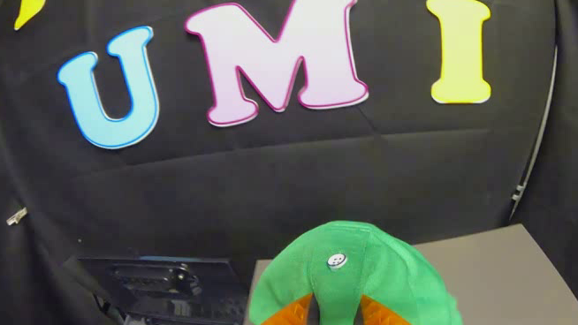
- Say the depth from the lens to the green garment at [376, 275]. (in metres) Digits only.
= 0.13
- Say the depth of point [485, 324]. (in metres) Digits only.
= 0.20
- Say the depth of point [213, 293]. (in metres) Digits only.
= 0.43
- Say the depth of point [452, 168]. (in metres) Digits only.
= 0.66
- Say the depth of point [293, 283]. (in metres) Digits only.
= 0.14
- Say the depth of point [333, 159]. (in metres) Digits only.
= 0.67
